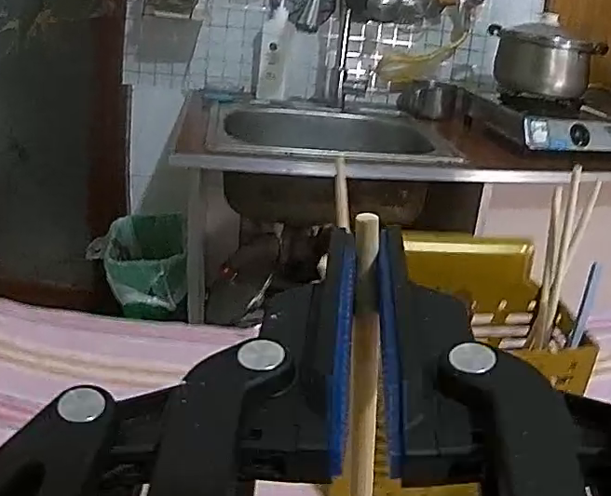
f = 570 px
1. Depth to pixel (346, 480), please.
I'd estimate 34.2 cm.
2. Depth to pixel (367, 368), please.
I'd estimate 11.9 cm.
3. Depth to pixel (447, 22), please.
I'd estimate 147.7 cm.
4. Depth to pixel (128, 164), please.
I'd estimate 158.1 cm.
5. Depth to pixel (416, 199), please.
I'd estimate 120.0 cm.
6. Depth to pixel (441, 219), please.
I'd estimate 123.7 cm.
